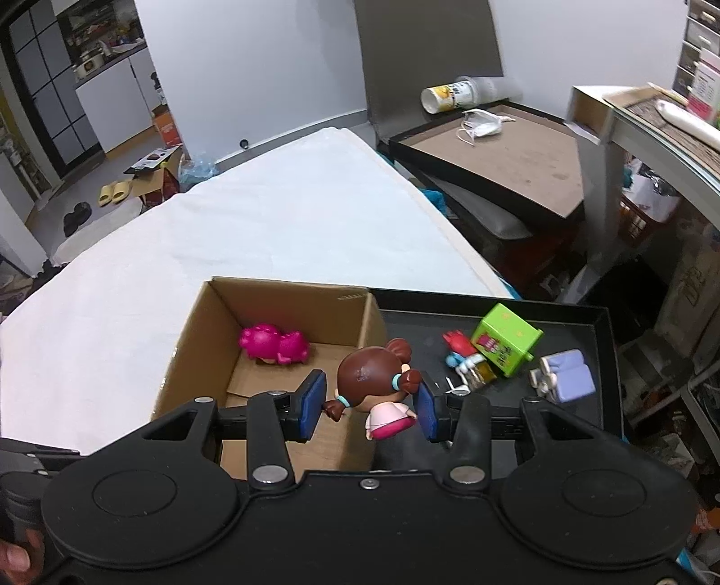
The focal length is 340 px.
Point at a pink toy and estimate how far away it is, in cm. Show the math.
Position in the image: (263, 342)
Edge pixels: (241, 336), (308, 353)
Apparent span = √((308 − 241)² + (353 − 336)²) = 69 px
Physical span ≈ 6.5 cm
Depth = focal length × physical span ÷ apparent span = 340 × 6.5 ÷ 69 = 32.0 cm
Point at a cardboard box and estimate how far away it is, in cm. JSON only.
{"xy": [341, 319], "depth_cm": 28.2}
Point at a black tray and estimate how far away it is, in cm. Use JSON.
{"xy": [418, 317], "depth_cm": 33.5}
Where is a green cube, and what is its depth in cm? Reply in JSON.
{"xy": [503, 338], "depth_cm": 26.3}
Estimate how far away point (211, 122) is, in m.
1.209
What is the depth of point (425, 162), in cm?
51.5
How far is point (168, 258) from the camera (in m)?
0.445
